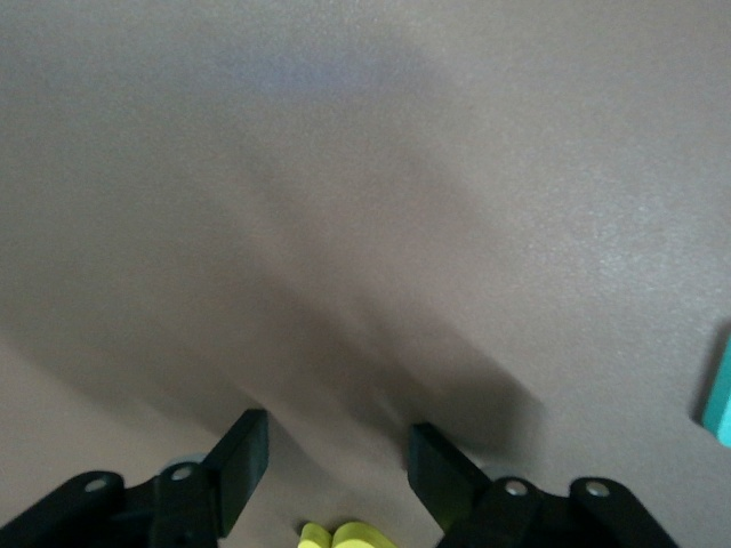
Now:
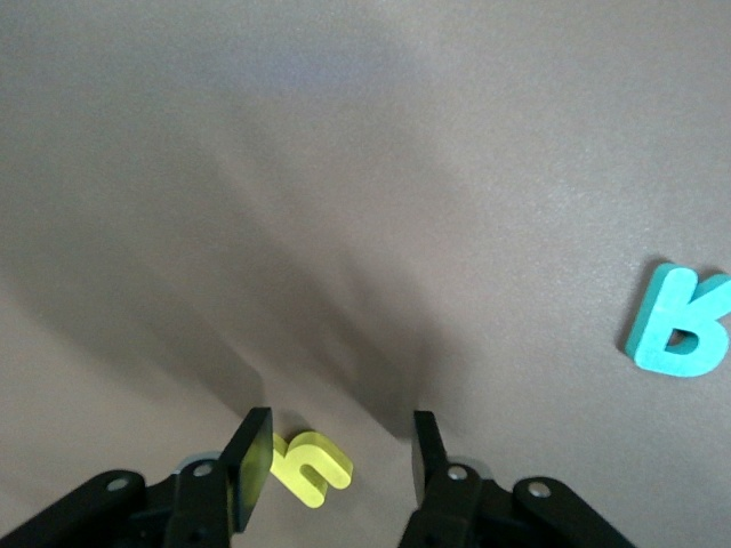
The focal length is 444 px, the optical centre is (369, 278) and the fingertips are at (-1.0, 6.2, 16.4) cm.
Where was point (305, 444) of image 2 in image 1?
[352, 539]
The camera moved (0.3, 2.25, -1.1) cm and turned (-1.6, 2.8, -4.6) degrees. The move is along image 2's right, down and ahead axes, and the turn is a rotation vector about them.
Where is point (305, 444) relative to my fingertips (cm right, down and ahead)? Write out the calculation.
Same point in image 1: (352, 539)
Lens distortion: small
With the camera's turn undone = (352, 539) rotated by (1.6, -2.8, 4.6) degrees = (310, 521)
Shift in y = 521 − 444 = 77 px
Pixels from centre = 521 − 278 = 243 px
Depth = (focal length × move down − pixels from centre × move ahead) ÷ shift = (444 × 2.25 − 243 × (-1.1)) ÷ 77 = (999 − (-267.3)) ÷ 77 = 1266.3 ÷ 77 = 16.4 cm
Right of the camera = (x − centre x) × depth ÷ focal length = (305 − 369) × 16.4 ÷ 444 = -2.4 cm
Down from the camera = (y − centre y) × depth ÷ focal length = (444 − 278) × 16.4 ÷ 444 = 6.1 cm
From the fingertips = (right, down, depth) − fingertips = (-2.4, 6.1, 16.4) − (-1.0, 6.2, 16.4) = (-1.4, -0.1, 0.0) cm
Between the fingers? yes
